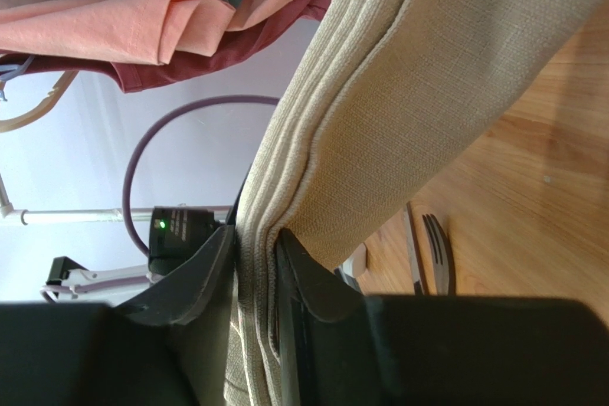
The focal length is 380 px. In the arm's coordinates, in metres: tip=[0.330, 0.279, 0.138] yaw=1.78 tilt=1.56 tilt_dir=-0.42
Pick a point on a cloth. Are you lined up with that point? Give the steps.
Cloth: pixel (430, 51)
Where the gripper would land, going straight down: (574, 225)
Gap right in the picture ~ -0.065 m
Gap up in the picture ~ 0.011 m
Picture right, in the arm's axes = (cos(yaw), sin(yaw)) = (cos(1.78), sin(1.78)) = (-0.208, 0.978)
Picture up, in the arm's axes = (-sin(yaw), cos(yaw)) = (-0.978, -0.208)
Move = gap right * picture right + gap up * picture up = -0.065 * (-0.208, 0.978) + 0.011 * (-0.978, -0.208) = (0.003, -0.066) m
New position = tip + move = (0.330, 0.279) + (0.003, -0.066) = (0.333, 0.213) m
Distance to move = sqrt(0.003**2 + (-0.066)**2) = 0.066 m
Lined up (within 0.02 m)? 0.066 >= 0.02, so no
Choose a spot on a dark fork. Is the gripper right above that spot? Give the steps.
Dark fork: pixel (440, 248)
Where the gripper would land, going straight down: (574, 225)
Gap right in the picture ~ 0.051 m (measured parallel to the ground, though from here the point appears left of the landing spot)
Gap up in the picture ~ -0.099 m
Picture right, in the arm's axes = (cos(yaw), sin(yaw)) = (cos(1.78), sin(1.78)) = (-0.208, 0.978)
Picture up, in the arm's axes = (-sin(yaw), cos(yaw)) = (-0.978, -0.208)
Move = gap right * picture right + gap up * picture up = 0.051 * (-0.208, 0.978) + (-0.099) * (-0.978, -0.208) = (0.086, 0.070) m
New position = tip + move = (0.330, 0.279) + (0.086, 0.070) = (0.416, 0.349) m
Distance to move = sqrt(0.086**2 + 0.070**2) = 0.111 m
Lined up (within 0.02 m)? 0.111 >= 0.02, so no
